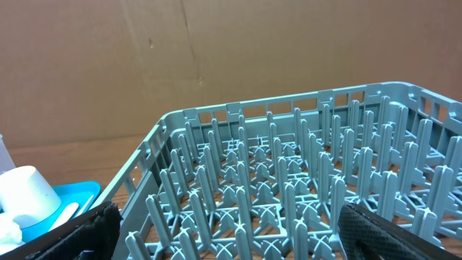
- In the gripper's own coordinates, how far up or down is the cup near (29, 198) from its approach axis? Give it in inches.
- down by 7.6in
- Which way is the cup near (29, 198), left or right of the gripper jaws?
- left
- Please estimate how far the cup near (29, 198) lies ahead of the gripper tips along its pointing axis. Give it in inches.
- about 8.9in
